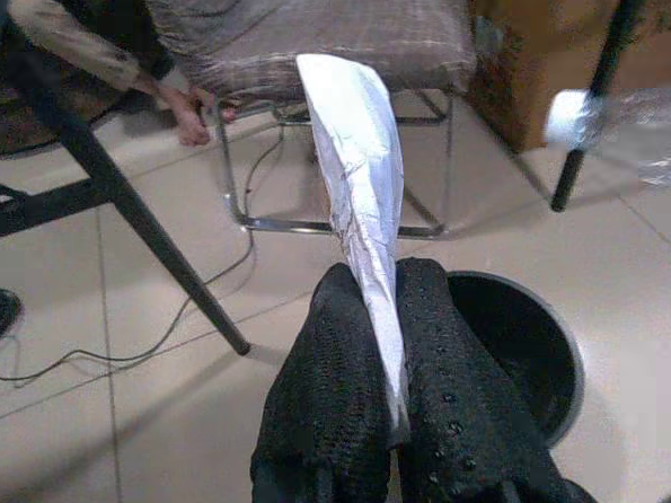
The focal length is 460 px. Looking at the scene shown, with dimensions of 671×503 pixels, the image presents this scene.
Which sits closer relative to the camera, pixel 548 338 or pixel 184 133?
pixel 548 338

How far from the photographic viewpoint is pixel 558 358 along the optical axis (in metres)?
0.537

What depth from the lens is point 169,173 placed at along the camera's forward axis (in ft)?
3.608

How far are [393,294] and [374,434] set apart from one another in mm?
23

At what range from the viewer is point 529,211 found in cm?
91.9

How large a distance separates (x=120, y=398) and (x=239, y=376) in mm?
220

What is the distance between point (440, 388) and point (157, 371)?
868 mm

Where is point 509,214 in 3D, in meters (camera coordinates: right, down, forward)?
(0.348, -0.073, 0.921)

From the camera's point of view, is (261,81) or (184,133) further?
(184,133)

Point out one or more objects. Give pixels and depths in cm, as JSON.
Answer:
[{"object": "crumpled white wrapper", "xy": [359, 160], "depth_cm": 8.7}]

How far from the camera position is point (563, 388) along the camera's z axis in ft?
1.733

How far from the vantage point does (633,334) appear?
76.3 cm

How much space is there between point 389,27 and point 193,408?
26.89 inches

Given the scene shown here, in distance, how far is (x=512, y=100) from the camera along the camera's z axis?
3.136 ft

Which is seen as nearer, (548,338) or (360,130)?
(360,130)

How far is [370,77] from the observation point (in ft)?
0.364

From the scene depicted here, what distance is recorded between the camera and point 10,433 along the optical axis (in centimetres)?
81.0

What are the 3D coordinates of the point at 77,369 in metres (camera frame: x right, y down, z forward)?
(-0.482, 0.220, 0.856)
